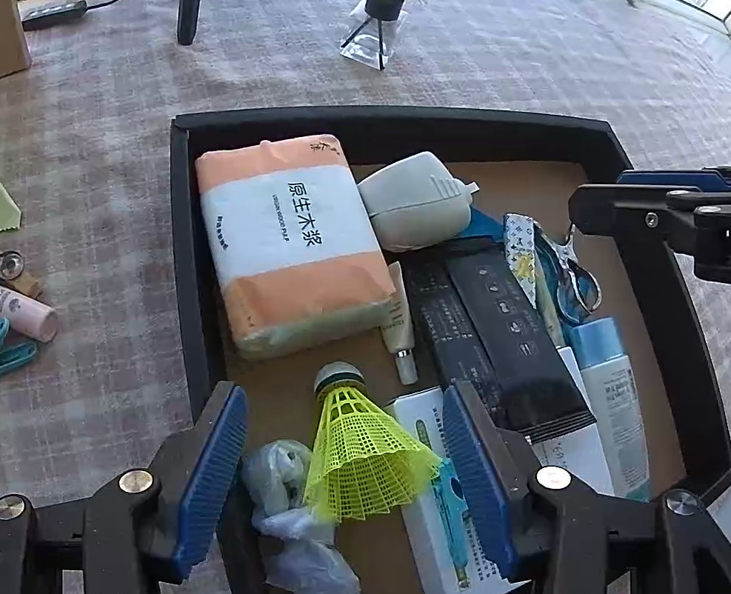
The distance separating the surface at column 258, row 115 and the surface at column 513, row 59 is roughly 12 inches.
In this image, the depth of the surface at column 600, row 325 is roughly 11 inches.
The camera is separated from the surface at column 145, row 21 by 12 inches.
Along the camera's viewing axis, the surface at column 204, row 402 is 7 inches out.
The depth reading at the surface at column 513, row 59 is 16 inches.
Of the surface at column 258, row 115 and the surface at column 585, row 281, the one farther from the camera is the surface at column 585, row 281.
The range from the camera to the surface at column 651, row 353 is 13 inches.
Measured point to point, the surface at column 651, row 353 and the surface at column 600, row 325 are 4 inches apart.
